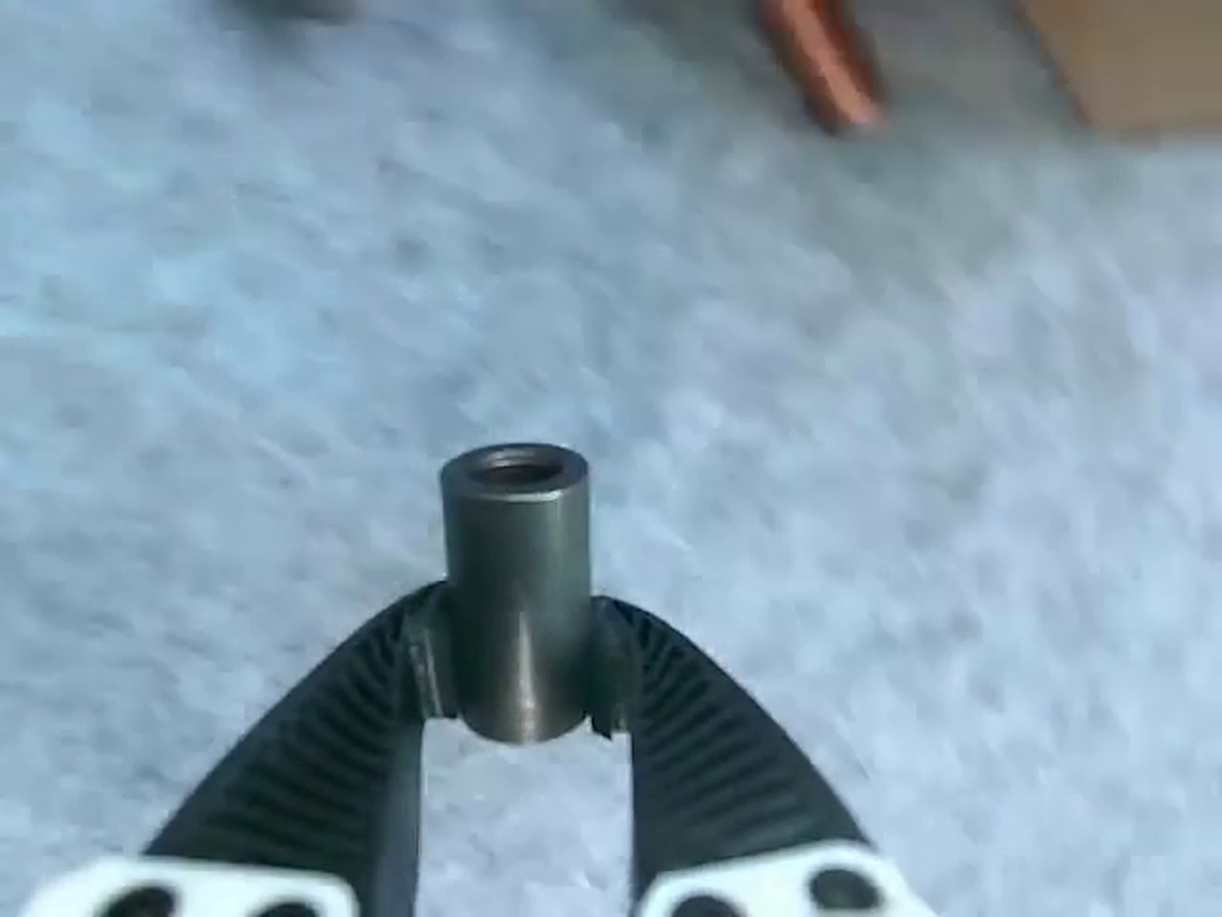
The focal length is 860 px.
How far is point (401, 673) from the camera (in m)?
0.104
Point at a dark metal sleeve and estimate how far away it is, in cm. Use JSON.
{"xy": [516, 501], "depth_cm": 10.4}
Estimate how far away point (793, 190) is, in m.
0.124
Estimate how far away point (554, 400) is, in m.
0.131
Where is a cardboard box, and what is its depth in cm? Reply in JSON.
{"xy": [1138, 62], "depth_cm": 10.1}
